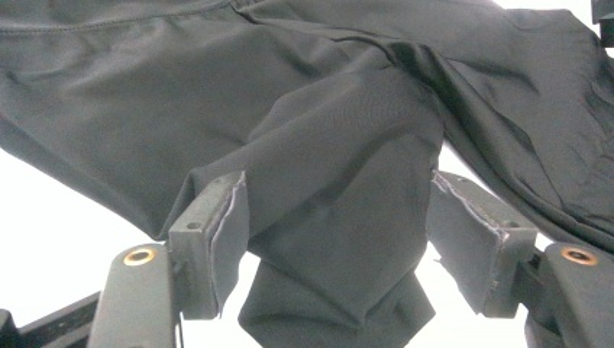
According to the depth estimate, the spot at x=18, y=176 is 145 mm from the camera.
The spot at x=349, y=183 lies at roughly 165 mm from the camera.
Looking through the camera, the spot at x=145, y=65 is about 189 mm away.
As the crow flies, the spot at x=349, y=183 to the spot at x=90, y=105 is 148 mm.
